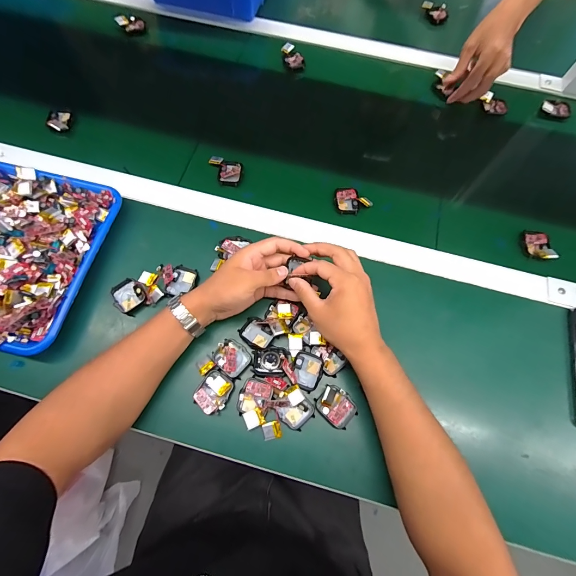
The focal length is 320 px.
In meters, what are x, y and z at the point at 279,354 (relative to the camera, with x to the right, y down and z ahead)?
(-0.011, 0.084, 0.397)

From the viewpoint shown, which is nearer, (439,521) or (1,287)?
(439,521)

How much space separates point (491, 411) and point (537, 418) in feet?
0.174

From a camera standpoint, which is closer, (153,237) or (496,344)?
(496,344)

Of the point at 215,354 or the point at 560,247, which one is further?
the point at 560,247

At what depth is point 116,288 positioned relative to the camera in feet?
1.389

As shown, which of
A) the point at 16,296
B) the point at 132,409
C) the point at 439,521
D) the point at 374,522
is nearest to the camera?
the point at 439,521

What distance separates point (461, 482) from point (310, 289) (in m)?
0.239

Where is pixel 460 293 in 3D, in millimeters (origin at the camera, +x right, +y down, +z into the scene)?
(237, 8, 434)

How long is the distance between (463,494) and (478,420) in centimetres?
11.9

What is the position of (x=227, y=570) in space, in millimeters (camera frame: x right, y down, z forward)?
(-65, 302, 338)

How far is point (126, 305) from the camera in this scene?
1.387 feet

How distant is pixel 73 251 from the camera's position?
42.1 cm

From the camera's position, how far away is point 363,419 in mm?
378

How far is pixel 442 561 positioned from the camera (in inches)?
11.48

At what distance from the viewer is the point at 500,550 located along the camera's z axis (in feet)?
0.919

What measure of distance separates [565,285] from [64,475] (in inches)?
25.97

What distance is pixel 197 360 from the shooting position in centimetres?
39.9

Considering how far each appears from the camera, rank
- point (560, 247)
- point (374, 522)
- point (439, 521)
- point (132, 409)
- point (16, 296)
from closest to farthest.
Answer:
point (439, 521)
point (132, 409)
point (16, 296)
point (560, 247)
point (374, 522)

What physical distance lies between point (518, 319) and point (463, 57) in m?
0.455

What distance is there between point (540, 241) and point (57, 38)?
4.965 ft

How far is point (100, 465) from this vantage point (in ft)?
2.967

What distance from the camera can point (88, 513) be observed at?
2.700ft
